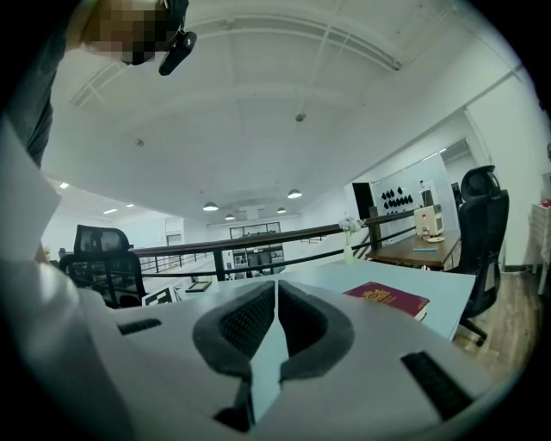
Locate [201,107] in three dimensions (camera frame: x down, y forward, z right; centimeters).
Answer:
(-206.0, 177.3, -138.3)

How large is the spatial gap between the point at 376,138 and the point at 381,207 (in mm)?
2709

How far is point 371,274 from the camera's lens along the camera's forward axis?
50.8 centimetres

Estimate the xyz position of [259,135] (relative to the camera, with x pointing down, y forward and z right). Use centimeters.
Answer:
(-194.1, 274.7, -39.4)

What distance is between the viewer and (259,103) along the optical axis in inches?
78.38

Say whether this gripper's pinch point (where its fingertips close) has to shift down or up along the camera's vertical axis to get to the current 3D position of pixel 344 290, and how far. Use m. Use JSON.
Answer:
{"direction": "down", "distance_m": 0.232}

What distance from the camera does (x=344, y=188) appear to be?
147.25 inches

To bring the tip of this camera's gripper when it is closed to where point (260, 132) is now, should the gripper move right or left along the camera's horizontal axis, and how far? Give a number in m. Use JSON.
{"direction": "left", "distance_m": 0.357}

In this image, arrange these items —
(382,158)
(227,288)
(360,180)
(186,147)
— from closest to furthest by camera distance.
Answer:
(227,288)
(382,158)
(186,147)
(360,180)

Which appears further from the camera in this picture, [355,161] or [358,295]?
[355,161]

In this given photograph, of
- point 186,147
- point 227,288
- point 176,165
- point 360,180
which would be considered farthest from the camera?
point 360,180

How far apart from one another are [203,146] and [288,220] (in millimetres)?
4744

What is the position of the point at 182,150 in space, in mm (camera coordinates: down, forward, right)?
(-1619, 2501, -2232)

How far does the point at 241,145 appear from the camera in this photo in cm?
290.5

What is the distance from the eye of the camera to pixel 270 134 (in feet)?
9.08

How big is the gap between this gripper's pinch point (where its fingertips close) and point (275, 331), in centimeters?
31.6

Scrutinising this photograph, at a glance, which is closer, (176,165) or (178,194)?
(176,165)

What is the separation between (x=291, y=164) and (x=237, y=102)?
2405 mm

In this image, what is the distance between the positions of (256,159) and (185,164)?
6.520 ft

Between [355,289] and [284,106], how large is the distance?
301.6cm

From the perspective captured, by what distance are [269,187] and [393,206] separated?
443.3 cm

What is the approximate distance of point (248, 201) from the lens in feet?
19.01

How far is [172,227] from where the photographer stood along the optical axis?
4.56 m

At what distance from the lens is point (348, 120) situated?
2446 millimetres

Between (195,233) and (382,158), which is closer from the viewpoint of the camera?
(382,158)

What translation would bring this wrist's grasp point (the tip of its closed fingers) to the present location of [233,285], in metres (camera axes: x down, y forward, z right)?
(0.340, 0.576, -0.240)

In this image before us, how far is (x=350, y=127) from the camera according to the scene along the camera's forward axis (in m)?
2.46
